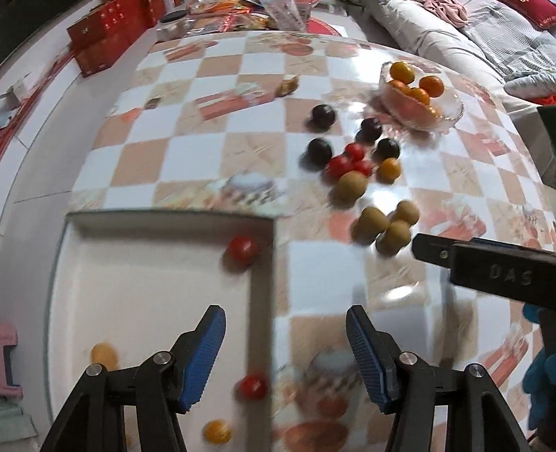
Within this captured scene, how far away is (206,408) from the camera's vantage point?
14.8cm

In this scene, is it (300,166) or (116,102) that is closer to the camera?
(300,166)

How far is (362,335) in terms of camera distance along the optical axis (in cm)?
8.0

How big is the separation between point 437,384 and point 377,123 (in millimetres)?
263

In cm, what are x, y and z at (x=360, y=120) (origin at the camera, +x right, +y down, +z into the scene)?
(10.2, -13.5, 27.8)

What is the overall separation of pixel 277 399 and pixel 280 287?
0.093 meters

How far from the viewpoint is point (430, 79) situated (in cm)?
25.5

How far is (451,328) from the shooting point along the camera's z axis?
179 mm

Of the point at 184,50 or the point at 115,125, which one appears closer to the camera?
the point at 115,125

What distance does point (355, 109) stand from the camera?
0.937 ft

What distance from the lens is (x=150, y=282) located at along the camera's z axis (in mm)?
189

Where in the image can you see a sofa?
(414, 27)

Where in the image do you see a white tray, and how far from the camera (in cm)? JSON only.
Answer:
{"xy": [156, 284], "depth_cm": 18.9}

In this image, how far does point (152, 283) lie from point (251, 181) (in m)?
0.131

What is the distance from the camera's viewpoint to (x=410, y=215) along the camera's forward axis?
0.670 ft

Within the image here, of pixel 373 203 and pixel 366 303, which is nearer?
pixel 366 303

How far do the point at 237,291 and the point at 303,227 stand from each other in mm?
80

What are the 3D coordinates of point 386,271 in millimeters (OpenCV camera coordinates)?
(97, 40, 202)

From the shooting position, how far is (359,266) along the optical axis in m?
0.204
